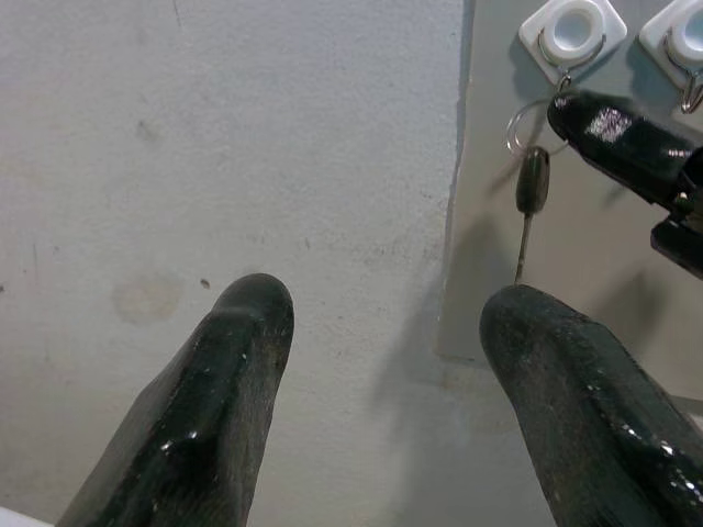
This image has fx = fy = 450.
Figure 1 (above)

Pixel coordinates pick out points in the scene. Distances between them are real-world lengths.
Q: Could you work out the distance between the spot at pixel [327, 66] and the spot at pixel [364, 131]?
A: roughly 5 centimeters
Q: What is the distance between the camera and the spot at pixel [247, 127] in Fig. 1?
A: roughly 31 centimeters
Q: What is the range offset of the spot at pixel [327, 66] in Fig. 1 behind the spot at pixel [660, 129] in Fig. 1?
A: roughly 13 centimeters
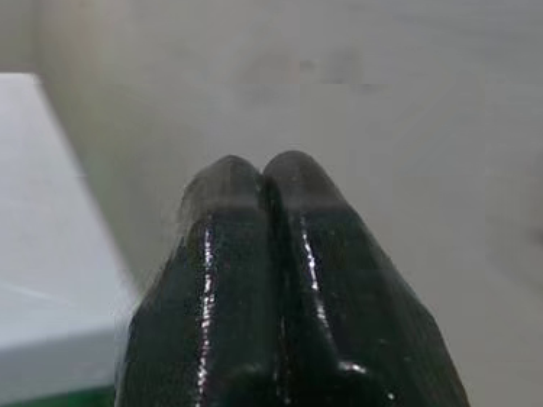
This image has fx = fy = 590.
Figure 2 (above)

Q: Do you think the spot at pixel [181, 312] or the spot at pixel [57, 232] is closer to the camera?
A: the spot at pixel [181, 312]
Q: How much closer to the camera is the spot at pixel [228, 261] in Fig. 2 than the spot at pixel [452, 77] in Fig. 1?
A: 19 centimeters
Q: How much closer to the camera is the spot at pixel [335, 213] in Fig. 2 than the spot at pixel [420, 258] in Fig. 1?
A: 22 centimeters
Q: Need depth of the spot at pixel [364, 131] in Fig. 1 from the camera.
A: roughly 29 centimeters
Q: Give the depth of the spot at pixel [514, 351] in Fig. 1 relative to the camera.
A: roughly 9 centimeters
